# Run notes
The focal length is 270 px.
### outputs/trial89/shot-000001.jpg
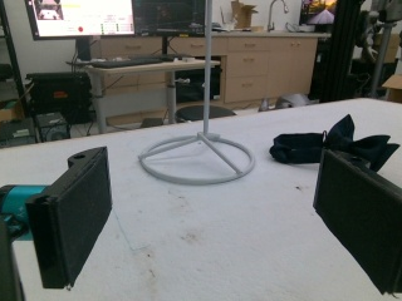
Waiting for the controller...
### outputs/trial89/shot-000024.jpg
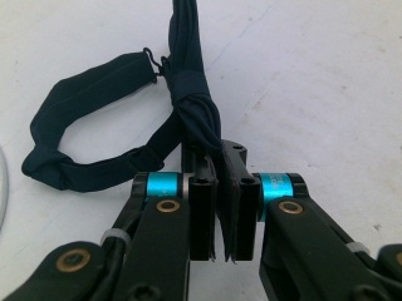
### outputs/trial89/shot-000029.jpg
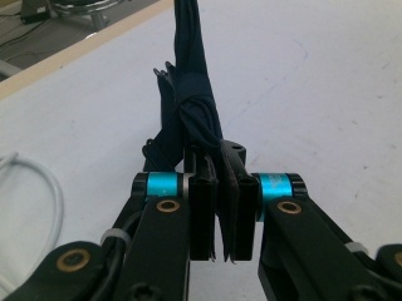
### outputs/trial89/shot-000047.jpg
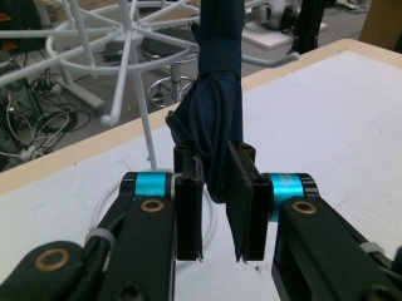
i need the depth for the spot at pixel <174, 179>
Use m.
0.09 m.
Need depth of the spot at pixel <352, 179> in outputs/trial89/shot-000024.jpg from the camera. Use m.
0.13 m.
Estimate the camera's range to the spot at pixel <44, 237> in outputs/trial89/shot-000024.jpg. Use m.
0.14 m.
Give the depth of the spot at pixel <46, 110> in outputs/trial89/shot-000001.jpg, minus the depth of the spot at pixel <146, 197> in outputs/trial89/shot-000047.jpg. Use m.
2.34 m.
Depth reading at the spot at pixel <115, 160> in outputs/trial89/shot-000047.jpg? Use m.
0.37 m.
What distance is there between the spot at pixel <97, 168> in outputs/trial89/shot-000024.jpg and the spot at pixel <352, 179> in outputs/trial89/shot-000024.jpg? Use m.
0.12 m.
